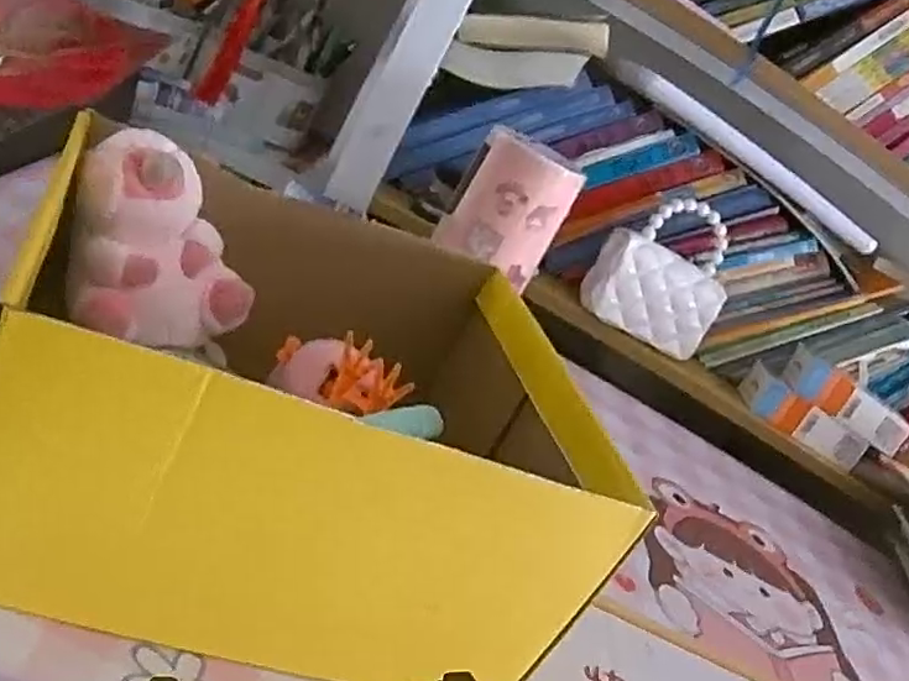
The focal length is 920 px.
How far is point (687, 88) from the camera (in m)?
0.842
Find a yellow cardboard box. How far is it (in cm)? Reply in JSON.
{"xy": [140, 493], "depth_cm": 29.6}
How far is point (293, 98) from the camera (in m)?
0.921
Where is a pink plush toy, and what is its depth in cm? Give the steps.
Position in the image: (146, 276)
Edges: (73, 228), (223, 247)
Span in the image = sqrt((223 - 73)**2 + (247 - 228)**2) = 151 px
True span ~ 7.0 cm
Depth = focal length * true span / span in the image = 920 * 7.0 / 151 = 42.6 cm
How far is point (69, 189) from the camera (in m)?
0.397
